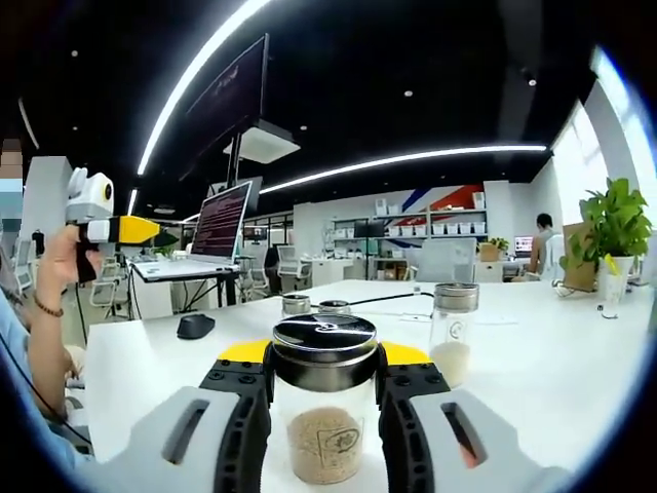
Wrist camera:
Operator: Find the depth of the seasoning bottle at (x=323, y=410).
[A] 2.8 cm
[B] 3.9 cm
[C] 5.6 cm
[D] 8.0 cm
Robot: D
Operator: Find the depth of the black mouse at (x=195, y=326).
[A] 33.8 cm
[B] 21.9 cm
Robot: A
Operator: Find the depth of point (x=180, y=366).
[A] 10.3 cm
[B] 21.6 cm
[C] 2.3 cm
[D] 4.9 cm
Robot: B
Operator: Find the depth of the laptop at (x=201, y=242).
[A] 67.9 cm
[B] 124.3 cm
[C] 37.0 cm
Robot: A
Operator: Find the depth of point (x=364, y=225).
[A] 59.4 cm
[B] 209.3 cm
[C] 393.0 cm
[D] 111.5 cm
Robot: C
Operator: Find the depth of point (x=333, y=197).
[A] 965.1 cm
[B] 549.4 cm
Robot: B
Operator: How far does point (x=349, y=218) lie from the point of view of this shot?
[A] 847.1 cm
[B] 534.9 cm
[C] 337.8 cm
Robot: B
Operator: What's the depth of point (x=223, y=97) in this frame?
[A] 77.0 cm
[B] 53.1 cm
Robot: B
